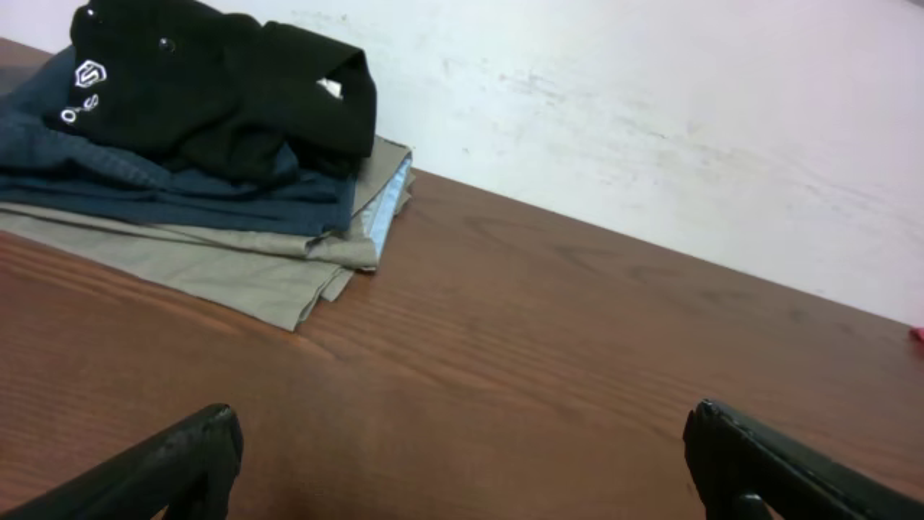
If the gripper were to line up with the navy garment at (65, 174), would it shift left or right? Left
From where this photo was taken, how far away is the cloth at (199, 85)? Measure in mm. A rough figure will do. 354 mm
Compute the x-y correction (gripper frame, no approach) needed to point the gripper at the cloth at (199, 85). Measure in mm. Left 203 mm; up 36 mm
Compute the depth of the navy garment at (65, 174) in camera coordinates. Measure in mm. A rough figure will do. 313 mm
